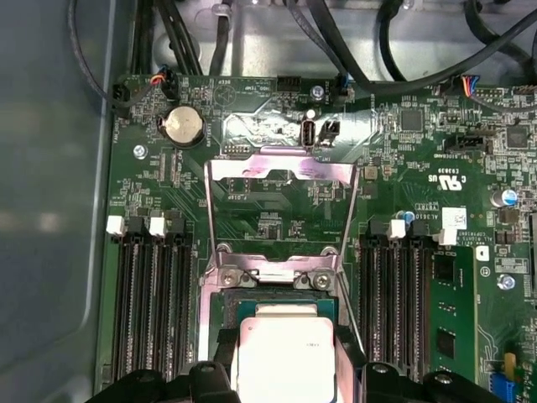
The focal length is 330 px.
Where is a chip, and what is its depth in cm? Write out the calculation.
Location: (411, 117)
Opposite edges: (400, 120), (422, 120)
Apparent size = 422 - 400 = 22 px
True size ≈ 1.2 cm
Distance from the camera = focal length · true size / apparent size = 330 · 1.2 / 22 = 18.0 cm
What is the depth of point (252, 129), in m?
0.180
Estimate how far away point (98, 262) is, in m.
0.169
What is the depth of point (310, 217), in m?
0.175
